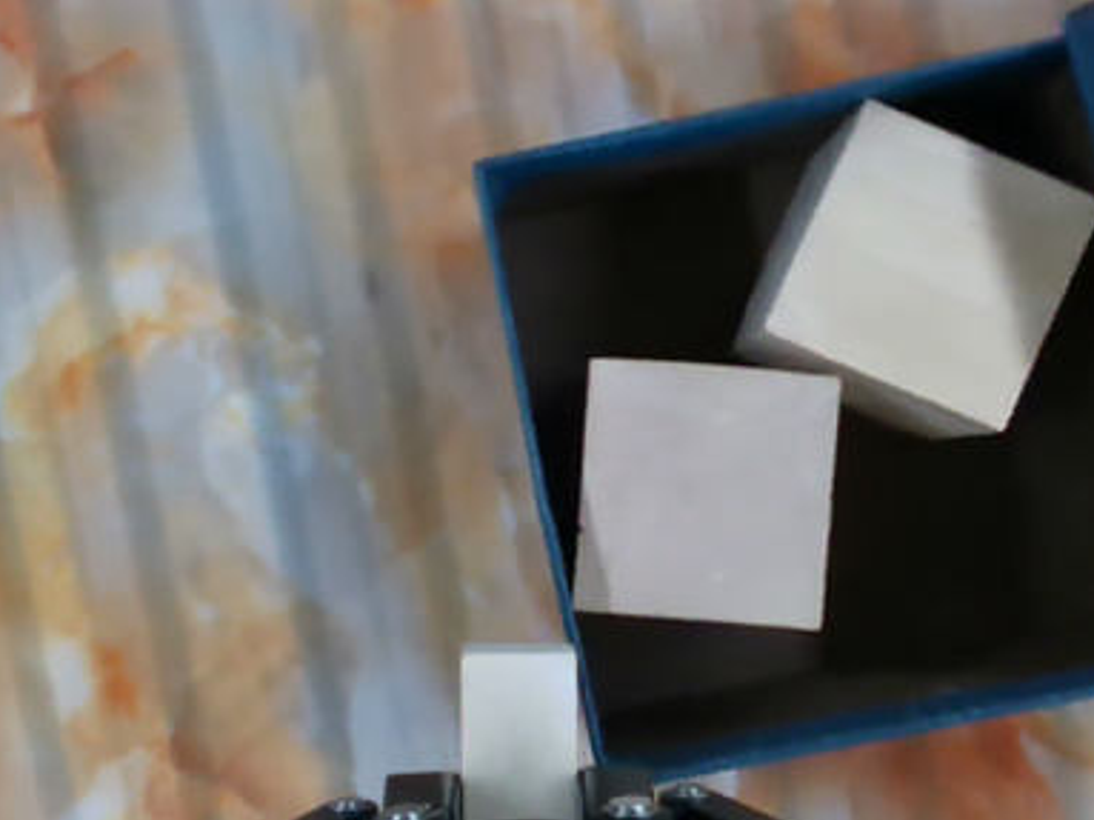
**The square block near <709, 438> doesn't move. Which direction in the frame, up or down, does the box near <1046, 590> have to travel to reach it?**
Up

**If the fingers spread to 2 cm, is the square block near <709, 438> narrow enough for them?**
No

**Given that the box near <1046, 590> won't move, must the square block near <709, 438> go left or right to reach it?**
Right

